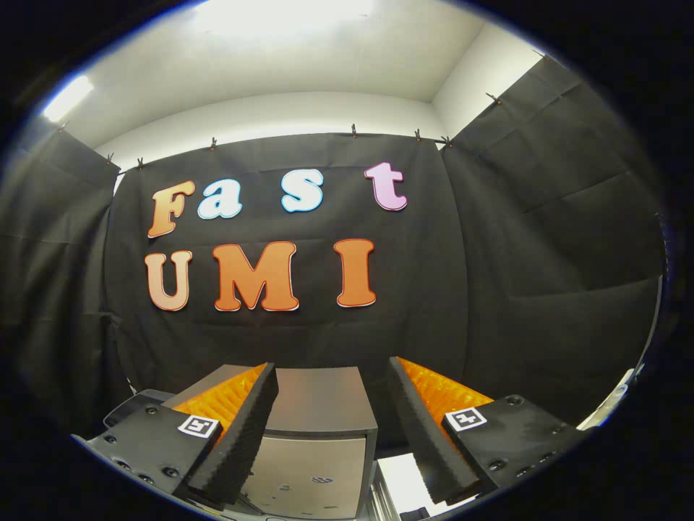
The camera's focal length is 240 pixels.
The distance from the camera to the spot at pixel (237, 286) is 0.927 m.
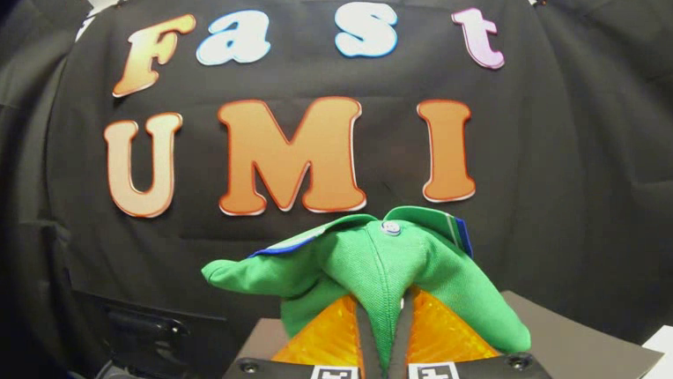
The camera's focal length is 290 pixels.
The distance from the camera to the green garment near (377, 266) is 0.131 m.
